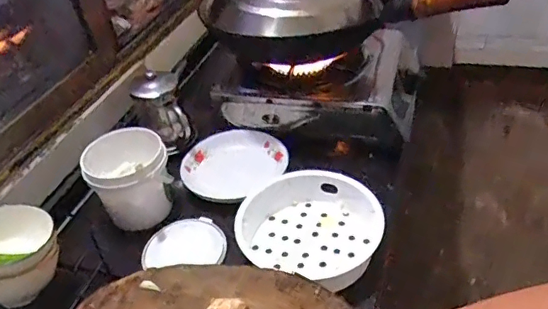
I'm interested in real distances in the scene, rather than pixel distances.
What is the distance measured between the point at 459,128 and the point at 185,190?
138.3 centimetres

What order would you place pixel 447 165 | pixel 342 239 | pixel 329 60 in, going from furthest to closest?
pixel 447 165 → pixel 329 60 → pixel 342 239

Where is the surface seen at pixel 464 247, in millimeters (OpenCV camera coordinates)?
(696, 339, 1788)

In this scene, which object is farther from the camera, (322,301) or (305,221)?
(305,221)

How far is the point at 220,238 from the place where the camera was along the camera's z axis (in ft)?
2.479

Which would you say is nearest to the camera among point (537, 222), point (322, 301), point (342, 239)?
point (322, 301)

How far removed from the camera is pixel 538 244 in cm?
166.4

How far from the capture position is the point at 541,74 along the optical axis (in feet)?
6.315

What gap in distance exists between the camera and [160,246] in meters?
0.744

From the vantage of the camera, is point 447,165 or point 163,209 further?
point 447,165

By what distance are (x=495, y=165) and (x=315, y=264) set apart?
1.408 m

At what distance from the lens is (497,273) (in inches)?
68.52

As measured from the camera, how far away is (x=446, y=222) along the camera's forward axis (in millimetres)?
1802

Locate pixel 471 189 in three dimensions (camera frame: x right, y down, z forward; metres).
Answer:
(0.736, 0.129, 1.824)

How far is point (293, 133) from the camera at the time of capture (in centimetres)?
91.5

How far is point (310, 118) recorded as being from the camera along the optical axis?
87.6cm

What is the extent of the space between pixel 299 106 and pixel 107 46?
1.318 ft

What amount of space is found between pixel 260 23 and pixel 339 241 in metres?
0.374

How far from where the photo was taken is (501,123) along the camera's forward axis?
192.5cm

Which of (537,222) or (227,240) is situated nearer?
(227,240)

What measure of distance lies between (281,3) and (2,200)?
52.4 centimetres

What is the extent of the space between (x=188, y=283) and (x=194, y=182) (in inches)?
9.60

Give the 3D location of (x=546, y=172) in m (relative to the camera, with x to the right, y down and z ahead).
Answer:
(1.045, 0.068, 1.880)
